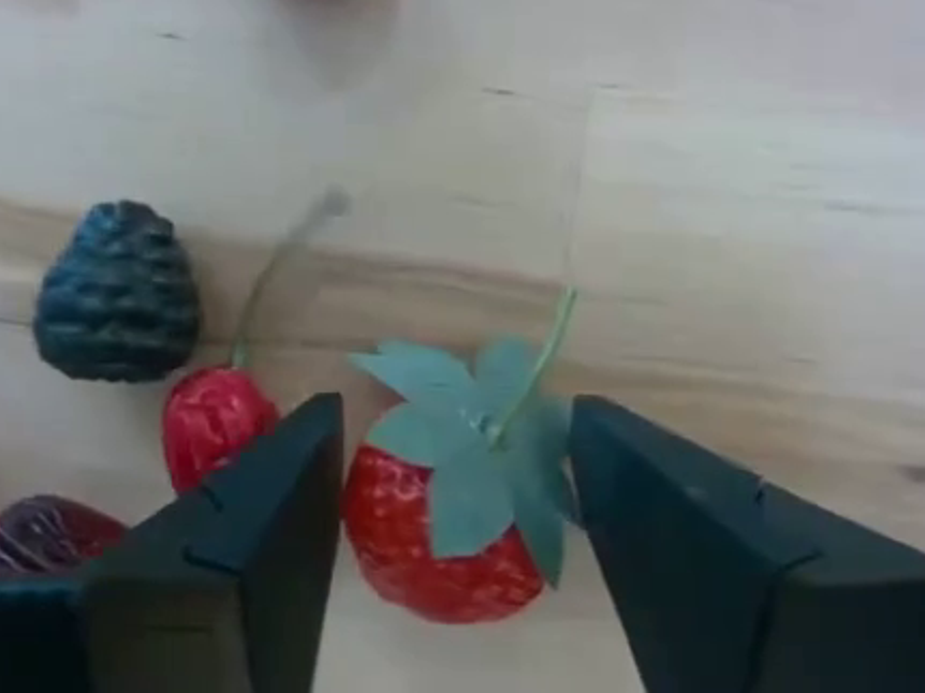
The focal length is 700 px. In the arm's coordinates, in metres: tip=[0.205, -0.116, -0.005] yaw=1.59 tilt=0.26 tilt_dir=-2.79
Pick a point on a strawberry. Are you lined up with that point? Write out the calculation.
Strawberry: at (445, 511)
Going straight down, the gripper lands at: (478, 426)
Error right in the picture ≈ -0.005 m
Error up in the picture ≈ -0.012 m
Picture right, in the arm's axes = (cos(yaw), sin(yaw)) = (cos(1.59), sin(1.59)) = (-0.019, 1.000)
Picture up, in the arm's axes = (-sin(yaw), cos(yaw)) = (-1.000, -0.019)
Move = error right · picture right + error up · picture up = -0.005 · (-0.019, 1.000) + (-0.012) · (-1.000, -0.019) = (0.012, -0.005) m
New position = tip + move = (0.205, -0.116) + (0.012, -0.005) = (0.217, -0.121) m
Length of the move = √(0.012² + (-0.005)²) = 0.013 m
Lined up (within 0.02 m)? 0.013 < 0.02, so yes
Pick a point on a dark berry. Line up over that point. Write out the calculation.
Dark berry: at (121, 290)
Going straight down, the gripper lands at: (478, 426)
Error right in the picture ≈ -0.053 m
Error up in the picture ≈ 0.021 m
Picture right, in the arm's axes = (cos(yaw), sin(yaw)) = (cos(1.59), sin(1.59)) = (-0.019, 1.000)
Picture up, in the arm's axes = (-sin(yaw), cos(yaw)) = (-1.000, -0.019)
Move = error right · picture right + error up · picture up = -0.053 · (-0.019, 1.000) + 0.021 · (-1.000, -0.019) = (-0.020, -0.053) m
New position = tip + move = (0.205, -0.116) + (-0.020, -0.053) = (0.185, -0.169) m
Length of the move = √((-0.020)² + (-0.053)²) = 0.057 m
Lined up to begin with (within 0.02 m)? 0.057 ≥ 0.02, so no
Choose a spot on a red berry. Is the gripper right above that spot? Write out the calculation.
Red berry: at (217, 425)
Going straight down, the gripper lands at: (478, 426)
Error right in the picture ≈ -0.039 m
Error up in the picture ≈ 0.001 m
Picture right, in the arm's axes = (cos(yaw), sin(yaw)) = (cos(1.59), sin(1.59)) = (-0.019, 1.000)
Picture up, in the arm's axes = (-sin(yaw), cos(yaw)) = (-1.000, -0.019)
Move = error right · picture right + error up · picture up = -0.039 · (-0.019, 1.000) + 0.001 · (-1.000, -0.019) = (0.000, -0.039) m
New position = tip + move = (0.205, -0.116) + (0.000, -0.039) = (0.205, -0.155) m
Length of the move = √(0.000² + (-0.039)²) = 0.039 m
Lined up (within 0.02 m)? 0.039 ≥ 0.02, so no
